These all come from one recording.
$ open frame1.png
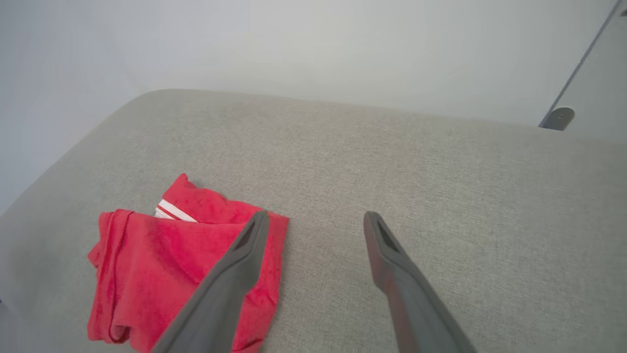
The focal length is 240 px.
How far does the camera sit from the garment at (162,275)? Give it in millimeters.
roughly 211 millimeters

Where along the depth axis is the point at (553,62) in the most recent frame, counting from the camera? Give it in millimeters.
roughly 417 millimeters

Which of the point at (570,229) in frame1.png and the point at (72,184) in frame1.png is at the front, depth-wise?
the point at (570,229) in frame1.png

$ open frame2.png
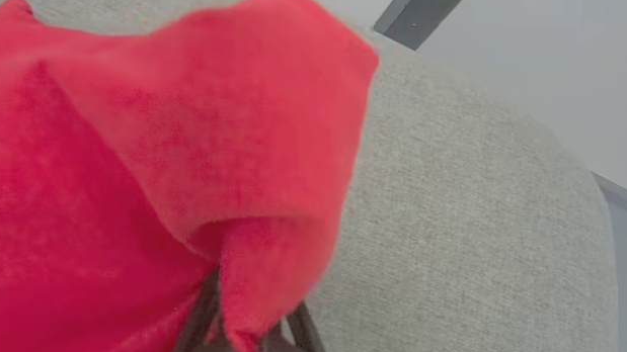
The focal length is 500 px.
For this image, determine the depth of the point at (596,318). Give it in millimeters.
roughly 315 millimeters

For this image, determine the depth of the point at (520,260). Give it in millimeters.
roughly 306 millimeters

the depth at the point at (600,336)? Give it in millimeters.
roughly 310 millimeters

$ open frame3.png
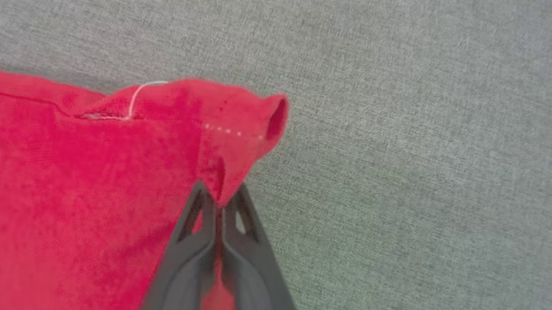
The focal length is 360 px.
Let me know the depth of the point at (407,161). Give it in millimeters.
roughly 168 millimeters

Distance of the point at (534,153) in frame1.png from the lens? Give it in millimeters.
roughly 307 millimeters

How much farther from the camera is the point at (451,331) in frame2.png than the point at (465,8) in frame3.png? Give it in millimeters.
75 millimeters

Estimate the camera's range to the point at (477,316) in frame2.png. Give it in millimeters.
roughly 277 millimeters

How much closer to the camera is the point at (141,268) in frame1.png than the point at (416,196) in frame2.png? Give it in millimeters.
76 millimeters

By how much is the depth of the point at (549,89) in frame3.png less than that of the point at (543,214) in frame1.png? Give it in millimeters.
62 millimeters

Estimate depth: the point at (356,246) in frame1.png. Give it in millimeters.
roughly 256 millimeters

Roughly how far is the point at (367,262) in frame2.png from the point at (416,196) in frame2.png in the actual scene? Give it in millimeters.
roughly 54 millimeters

